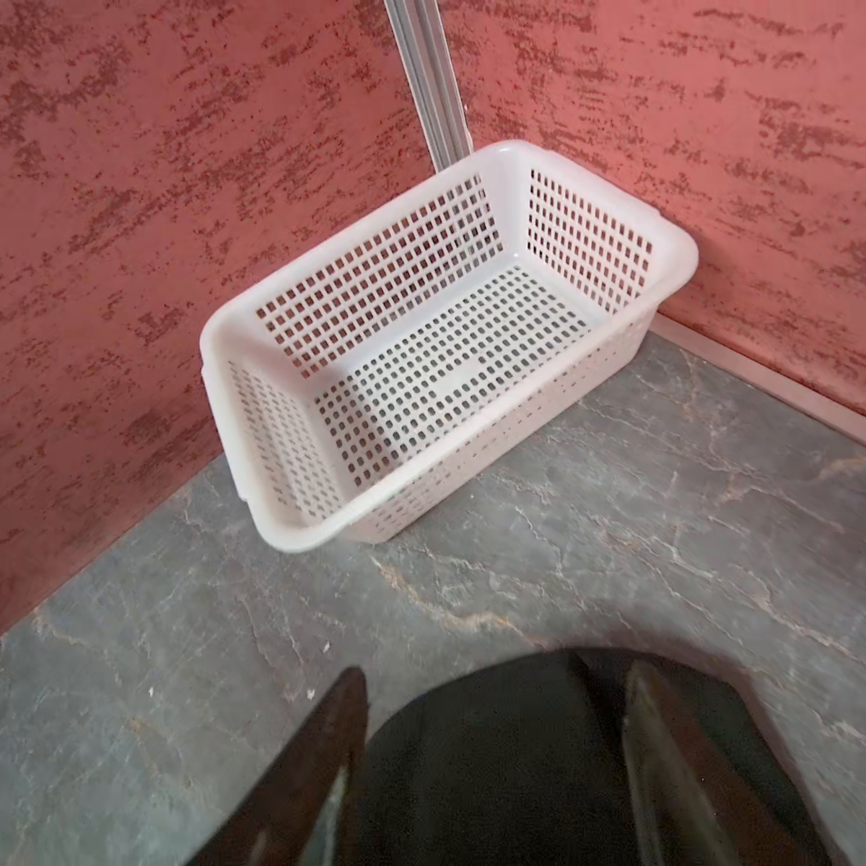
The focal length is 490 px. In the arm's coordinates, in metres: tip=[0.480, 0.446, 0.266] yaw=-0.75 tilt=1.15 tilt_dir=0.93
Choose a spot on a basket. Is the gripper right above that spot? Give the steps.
Basket: at (291, 541)
Going straight down, the gripper lands at: (574, 781)
Offset right in the image ~ -0.144 m
Offset up in the image ~ 0.106 m
Image right, in the arm's axes = (cos(yaw), sin(yaw)) = (cos(-0.75), sin(-0.75)) = (0.732, -0.682)
Image up, in the arm's axes = (-sin(yaw), cos(yaw)) = (0.682, 0.732)
Move = offset right * image right + offset up * image up = -0.144 * (0.732, -0.682) + 0.106 * (0.682, 0.732) = (-0.033, 0.176) m
Goal = tip + move = (0.480, 0.446) + (-0.033, 0.176) = (0.447, 0.622) m
Distance to move = sqrt((-0.033)**2 + 0.176**2) = 0.179 m
Lined up (within 0.02 m)? 0.179 >= 0.02, so no
